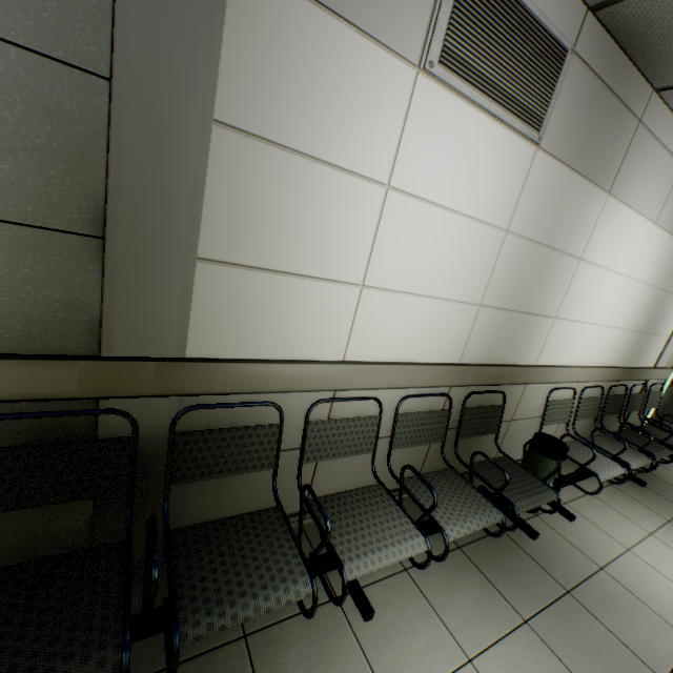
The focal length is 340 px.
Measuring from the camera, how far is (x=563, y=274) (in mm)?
2666

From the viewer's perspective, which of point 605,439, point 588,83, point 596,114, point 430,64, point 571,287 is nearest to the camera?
point 430,64

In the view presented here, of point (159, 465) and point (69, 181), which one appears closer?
point (69, 181)

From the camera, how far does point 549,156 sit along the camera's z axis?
2113 mm

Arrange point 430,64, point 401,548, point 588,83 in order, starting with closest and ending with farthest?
point 430,64, point 401,548, point 588,83

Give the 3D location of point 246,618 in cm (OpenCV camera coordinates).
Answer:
(-33, 104, 123)

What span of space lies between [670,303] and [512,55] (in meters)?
3.95

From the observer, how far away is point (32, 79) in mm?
975

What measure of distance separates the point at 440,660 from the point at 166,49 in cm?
277

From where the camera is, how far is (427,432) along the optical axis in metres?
2.38

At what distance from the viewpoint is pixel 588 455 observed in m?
3.12

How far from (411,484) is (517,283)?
159 centimetres

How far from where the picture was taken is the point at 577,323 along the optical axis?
10.1 feet

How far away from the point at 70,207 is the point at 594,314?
389cm

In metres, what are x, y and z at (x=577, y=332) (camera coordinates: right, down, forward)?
(2.24, -0.03, 3.13)

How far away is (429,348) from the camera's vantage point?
7.27ft

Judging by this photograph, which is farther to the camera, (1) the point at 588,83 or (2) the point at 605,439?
(2) the point at 605,439

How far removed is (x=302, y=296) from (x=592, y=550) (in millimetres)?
3021

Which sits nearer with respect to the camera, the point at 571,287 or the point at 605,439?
the point at 571,287

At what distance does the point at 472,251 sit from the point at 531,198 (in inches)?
22.0

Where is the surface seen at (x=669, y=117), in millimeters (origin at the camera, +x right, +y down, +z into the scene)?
(2563, -1689, 2592)

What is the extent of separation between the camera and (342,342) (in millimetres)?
1854

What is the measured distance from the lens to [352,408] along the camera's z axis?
2074mm
